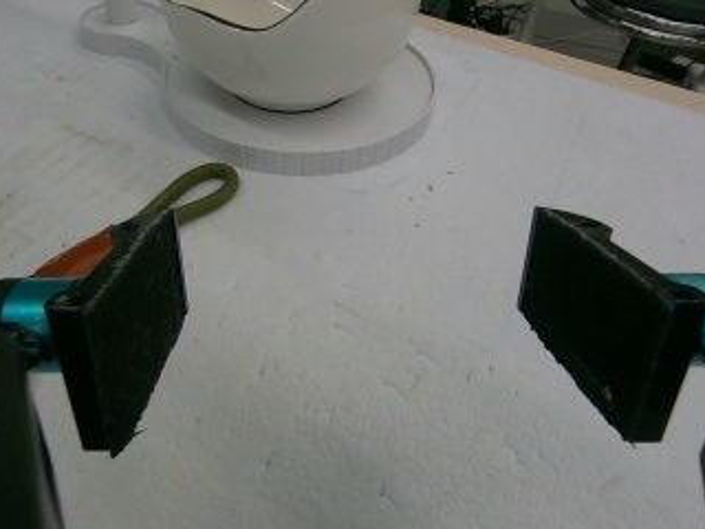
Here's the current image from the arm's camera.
<question>Who's farther from the camera here, the spot at column 36, row 437 or the spot at column 589, row 113?
[1] the spot at column 589, row 113
[2] the spot at column 36, row 437</question>
<answer>1</answer>
<question>Estimate the true distance between the spot at column 461, row 322 and the spot at column 36, row 437.
[1] 6.6 inches
[2] 1.9 inches
[3] 3.5 inches</question>
<answer>1</answer>
<question>For the spot at column 113, row 208 and the spot at column 576, row 490, which is farther from the camera?
[1] the spot at column 113, row 208
[2] the spot at column 576, row 490</question>
<answer>1</answer>
<question>Guess how far the spot at column 73, row 287 is from the lens.
[1] 1.3 inches
[2] 2.0 inches
[3] 2.9 inches</question>
<answer>3</answer>
